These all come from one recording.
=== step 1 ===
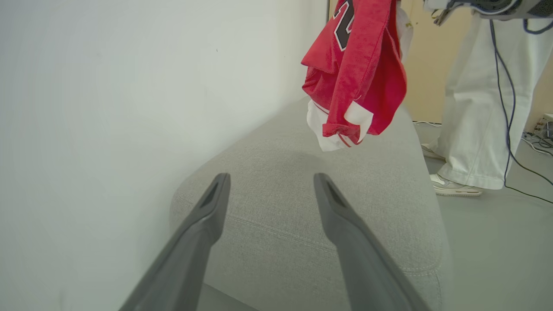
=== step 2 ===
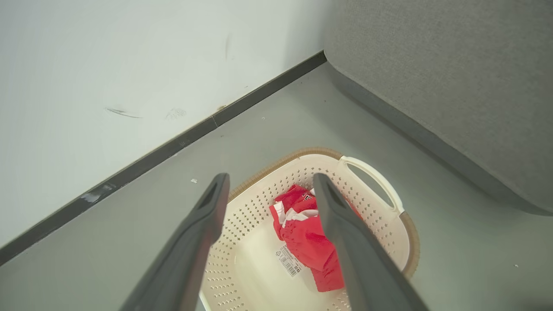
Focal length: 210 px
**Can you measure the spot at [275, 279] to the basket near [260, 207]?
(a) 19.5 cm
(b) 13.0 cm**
(b) 13.0 cm

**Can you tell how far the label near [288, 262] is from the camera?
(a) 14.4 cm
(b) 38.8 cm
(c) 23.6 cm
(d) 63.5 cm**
(b) 38.8 cm

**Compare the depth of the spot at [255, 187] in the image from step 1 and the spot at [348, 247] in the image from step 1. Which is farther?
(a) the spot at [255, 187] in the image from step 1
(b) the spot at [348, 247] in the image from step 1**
(a) the spot at [255, 187] in the image from step 1

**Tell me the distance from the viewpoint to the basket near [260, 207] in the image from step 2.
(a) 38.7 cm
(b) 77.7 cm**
(a) 38.7 cm

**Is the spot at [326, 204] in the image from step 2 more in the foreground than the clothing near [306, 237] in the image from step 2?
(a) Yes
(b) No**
(a) Yes

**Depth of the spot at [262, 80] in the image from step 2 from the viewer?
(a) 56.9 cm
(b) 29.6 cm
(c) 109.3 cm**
(a) 56.9 cm

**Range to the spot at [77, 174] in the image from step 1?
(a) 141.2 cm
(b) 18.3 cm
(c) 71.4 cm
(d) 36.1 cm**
(d) 36.1 cm

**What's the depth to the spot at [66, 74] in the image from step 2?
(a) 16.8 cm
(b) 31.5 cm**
(b) 31.5 cm

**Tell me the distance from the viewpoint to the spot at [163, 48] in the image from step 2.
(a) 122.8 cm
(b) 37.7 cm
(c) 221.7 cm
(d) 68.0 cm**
(b) 37.7 cm

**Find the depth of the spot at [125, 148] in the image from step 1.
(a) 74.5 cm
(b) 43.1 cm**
(b) 43.1 cm

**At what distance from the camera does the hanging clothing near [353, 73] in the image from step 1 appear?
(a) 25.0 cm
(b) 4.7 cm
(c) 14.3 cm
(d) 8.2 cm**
(a) 25.0 cm

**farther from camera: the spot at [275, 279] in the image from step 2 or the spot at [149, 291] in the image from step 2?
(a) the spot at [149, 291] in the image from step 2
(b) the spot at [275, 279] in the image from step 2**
(b) the spot at [275, 279] in the image from step 2

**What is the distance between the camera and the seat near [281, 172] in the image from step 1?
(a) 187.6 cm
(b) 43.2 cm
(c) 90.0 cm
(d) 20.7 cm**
(b) 43.2 cm

